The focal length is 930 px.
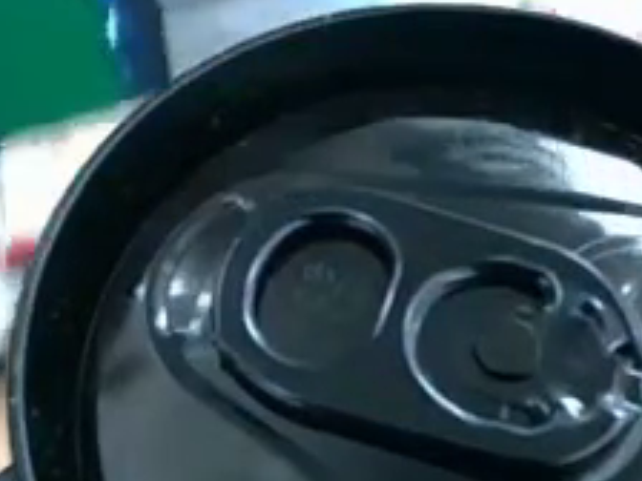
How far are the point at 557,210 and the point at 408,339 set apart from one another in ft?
0.055

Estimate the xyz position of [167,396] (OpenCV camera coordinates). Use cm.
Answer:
(-1.0, 1.1, 6.3)

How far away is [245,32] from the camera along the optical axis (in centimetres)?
239.5

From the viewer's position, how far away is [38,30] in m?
1.337

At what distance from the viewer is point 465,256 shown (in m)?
0.063

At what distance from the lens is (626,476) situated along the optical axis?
0.059 m

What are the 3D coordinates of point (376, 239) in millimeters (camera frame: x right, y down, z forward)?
(4, 0, 64)

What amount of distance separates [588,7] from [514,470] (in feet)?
1.000

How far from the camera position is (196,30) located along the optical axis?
243.1 cm

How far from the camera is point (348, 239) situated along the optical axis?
0.065 metres

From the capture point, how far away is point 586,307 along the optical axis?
0.205 ft

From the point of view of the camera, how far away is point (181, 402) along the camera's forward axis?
63 mm

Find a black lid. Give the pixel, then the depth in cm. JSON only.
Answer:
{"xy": [500, 385], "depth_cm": 6.0}

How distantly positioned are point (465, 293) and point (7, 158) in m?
0.564
